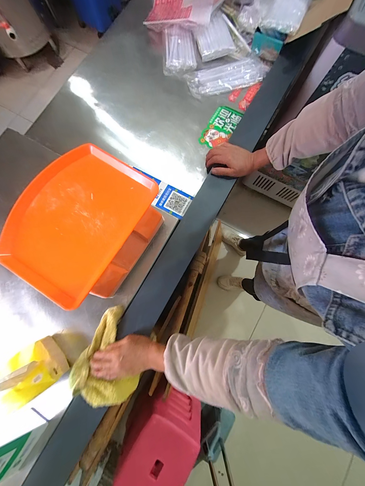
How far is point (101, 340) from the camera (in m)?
0.394
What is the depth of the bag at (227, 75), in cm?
59.8
